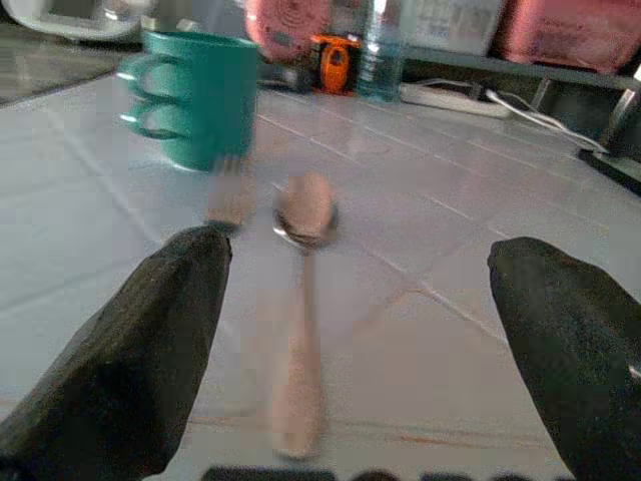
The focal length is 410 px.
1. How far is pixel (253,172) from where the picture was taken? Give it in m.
0.309 m or so.
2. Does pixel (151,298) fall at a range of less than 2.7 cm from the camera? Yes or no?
No.
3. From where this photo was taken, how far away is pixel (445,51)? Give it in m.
It's 0.710 m away.
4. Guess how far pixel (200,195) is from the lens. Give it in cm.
Close to 26.5 cm.
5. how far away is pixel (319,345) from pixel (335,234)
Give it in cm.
It comes to 9.1 cm.
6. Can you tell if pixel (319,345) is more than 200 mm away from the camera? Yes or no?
No.
